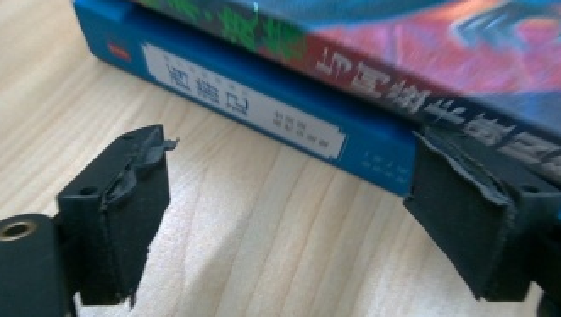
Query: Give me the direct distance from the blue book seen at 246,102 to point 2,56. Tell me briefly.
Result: Close to 123 millimetres.
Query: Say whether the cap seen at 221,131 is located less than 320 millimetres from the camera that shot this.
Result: I'd need a view that shows the cap, and this one doesn't.
